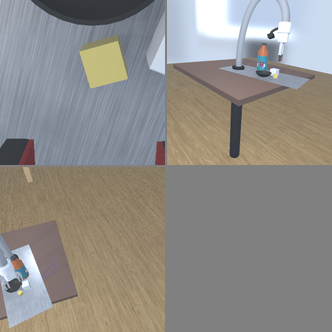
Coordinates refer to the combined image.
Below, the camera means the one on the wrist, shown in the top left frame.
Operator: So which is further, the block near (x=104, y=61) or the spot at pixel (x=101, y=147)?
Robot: The spot at pixel (x=101, y=147)
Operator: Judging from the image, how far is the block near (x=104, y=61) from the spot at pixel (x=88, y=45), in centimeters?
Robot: 1.9 centimeters
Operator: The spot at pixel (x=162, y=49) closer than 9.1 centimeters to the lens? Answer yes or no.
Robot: No
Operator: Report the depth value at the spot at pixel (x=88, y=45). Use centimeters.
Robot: 22.4 centimeters
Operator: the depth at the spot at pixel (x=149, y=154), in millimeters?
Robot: 252 millimeters
